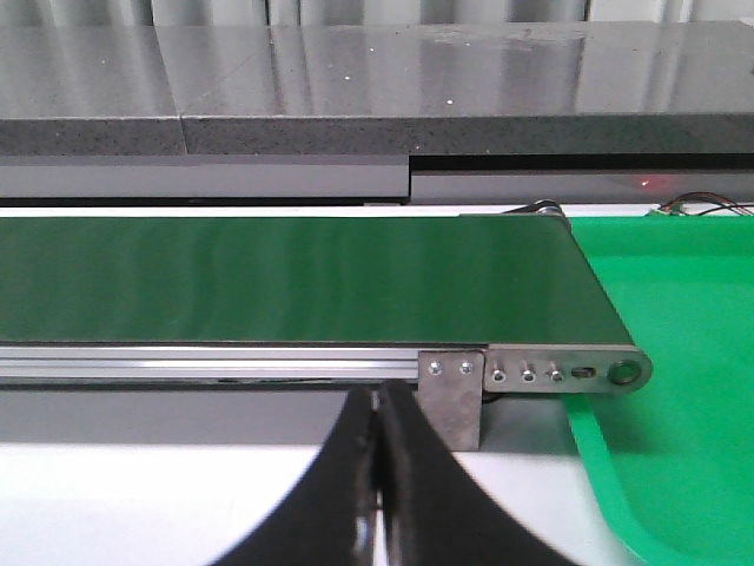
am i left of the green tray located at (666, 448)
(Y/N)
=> Y
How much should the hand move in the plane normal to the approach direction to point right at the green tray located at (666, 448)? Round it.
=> Aligning the claw with the green tray located at (666, 448) in the end effector's frame takes 15 cm to the right and 13 cm down.
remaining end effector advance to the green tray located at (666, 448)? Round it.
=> The green tray located at (666, 448) is 17 cm ahead.
